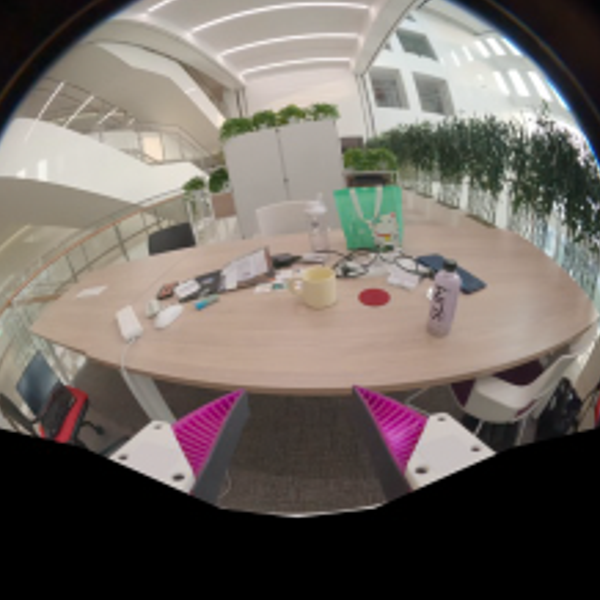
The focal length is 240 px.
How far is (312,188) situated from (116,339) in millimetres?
3011

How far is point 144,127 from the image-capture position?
3.018m

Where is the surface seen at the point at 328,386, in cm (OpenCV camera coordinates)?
(5.4, 16.1, 42.6)

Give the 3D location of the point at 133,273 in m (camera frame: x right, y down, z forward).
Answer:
(-1.044, -0.163, 1.238)

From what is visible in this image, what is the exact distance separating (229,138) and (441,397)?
370.3cm

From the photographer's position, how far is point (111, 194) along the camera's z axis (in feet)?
8.816

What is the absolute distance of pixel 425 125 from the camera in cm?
285.3

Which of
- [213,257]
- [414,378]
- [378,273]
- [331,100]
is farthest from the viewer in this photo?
[331,100]

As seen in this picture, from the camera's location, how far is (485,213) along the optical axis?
2.283m

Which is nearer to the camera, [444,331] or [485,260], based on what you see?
[444,331]

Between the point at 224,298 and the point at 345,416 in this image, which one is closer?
the point at 224,298

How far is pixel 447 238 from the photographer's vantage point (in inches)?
40.10

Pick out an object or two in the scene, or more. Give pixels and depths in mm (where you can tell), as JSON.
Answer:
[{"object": "purple-patterned cup", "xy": [444, 306], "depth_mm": 450}, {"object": "small yellowish cup", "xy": [320, 287], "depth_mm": 625}, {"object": "long wooden table", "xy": [265, 337], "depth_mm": 575}, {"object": "green hedge", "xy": [499, 163]}, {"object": "red coaster-like disc", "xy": [375, 298], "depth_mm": 654}, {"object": "green pitcher-like container", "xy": [356, 221], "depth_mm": 909}]

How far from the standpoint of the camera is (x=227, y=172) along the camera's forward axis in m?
3.165

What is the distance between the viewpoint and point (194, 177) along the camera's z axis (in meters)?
3.087

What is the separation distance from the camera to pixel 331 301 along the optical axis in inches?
25.74

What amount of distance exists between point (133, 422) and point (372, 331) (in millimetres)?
1893

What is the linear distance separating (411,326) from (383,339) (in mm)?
86
